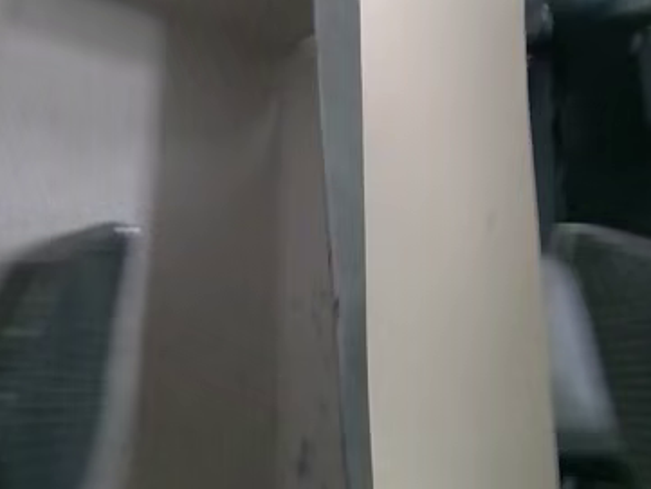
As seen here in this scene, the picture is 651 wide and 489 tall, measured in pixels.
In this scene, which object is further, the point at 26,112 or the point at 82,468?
the point at 26,112

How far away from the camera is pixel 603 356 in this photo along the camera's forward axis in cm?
9.6

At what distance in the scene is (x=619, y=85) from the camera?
0.302m

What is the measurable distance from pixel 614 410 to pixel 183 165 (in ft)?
0.253

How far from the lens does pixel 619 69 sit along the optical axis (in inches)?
11.92

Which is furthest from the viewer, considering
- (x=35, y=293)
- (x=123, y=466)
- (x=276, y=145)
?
(x=276, y=145)

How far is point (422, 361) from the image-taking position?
5.77 inches

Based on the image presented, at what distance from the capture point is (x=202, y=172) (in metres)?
0.126

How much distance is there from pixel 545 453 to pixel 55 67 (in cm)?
12.6

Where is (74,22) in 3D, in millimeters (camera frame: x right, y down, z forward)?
(-43, -38, 116)

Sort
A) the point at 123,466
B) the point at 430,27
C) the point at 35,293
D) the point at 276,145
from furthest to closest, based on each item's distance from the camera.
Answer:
the point at 430,27 > the point at 276,145 > the point at 123,466 > the point at 35,293

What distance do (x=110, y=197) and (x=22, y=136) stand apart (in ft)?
0.056

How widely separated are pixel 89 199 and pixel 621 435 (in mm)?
83

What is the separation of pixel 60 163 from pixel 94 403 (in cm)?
4.6

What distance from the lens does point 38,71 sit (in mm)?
113

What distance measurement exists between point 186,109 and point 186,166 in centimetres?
1.1

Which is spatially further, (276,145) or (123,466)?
(276,145)

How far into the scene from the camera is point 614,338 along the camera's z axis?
9.3cm

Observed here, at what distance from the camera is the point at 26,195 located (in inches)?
4.24

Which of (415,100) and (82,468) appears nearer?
(82,468)

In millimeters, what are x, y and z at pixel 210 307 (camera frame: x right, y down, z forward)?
(-19, 11, 120)

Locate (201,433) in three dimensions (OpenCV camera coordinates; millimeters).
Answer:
(-19, 29, 113)

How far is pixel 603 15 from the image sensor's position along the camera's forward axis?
319mm
